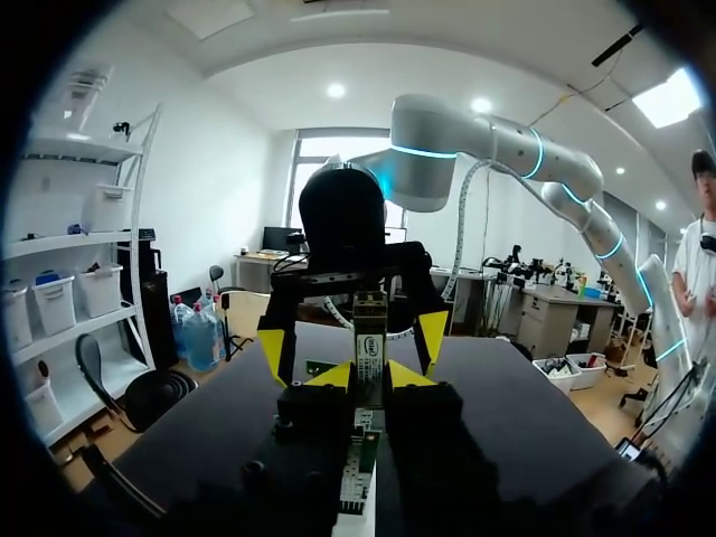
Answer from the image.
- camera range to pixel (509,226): 2.64 metres
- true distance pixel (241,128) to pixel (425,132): 2.97 metres
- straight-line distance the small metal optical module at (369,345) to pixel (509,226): 3.19 metres
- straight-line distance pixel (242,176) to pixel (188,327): 1.98 metres
